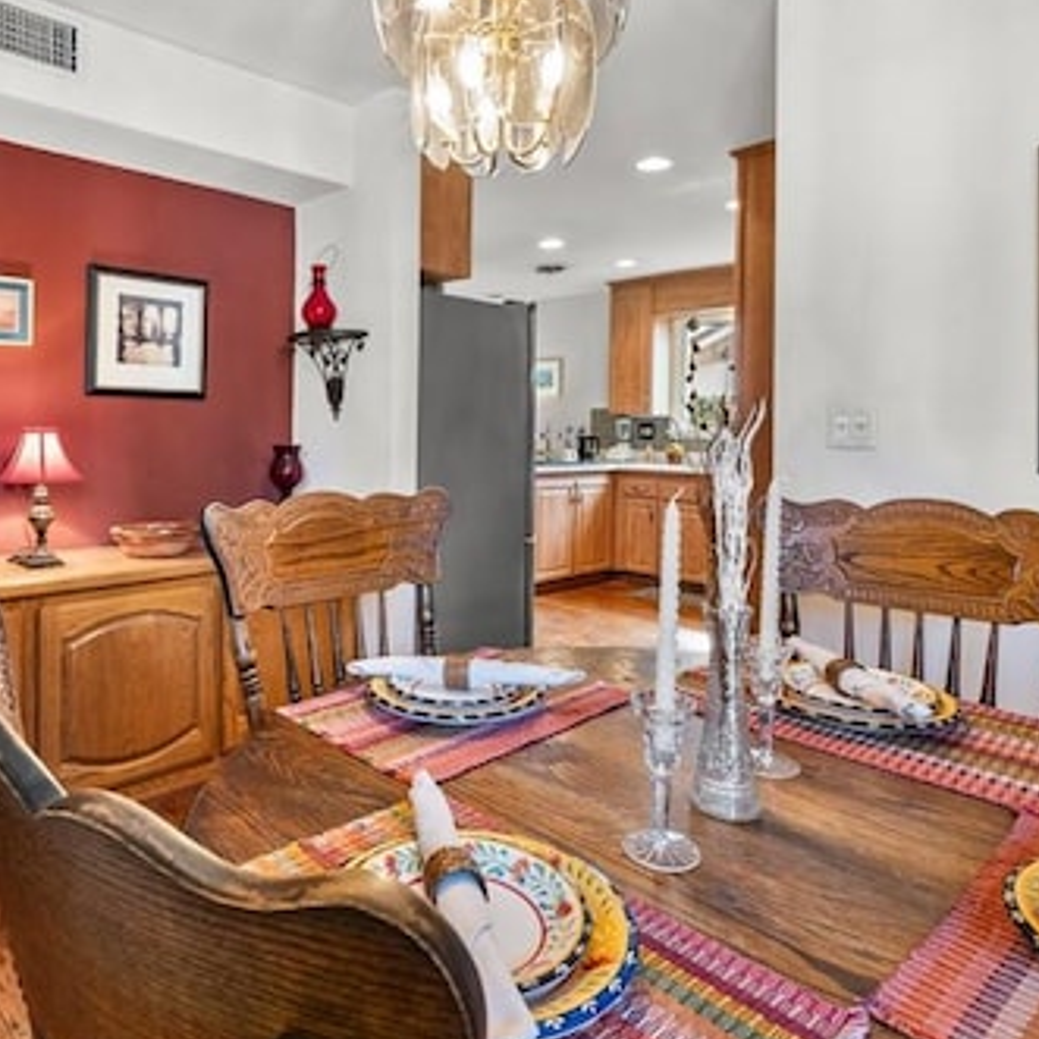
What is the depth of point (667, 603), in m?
0.866
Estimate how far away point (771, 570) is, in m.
1.014
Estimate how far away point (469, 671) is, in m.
1.263
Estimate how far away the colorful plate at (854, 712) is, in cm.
117.7
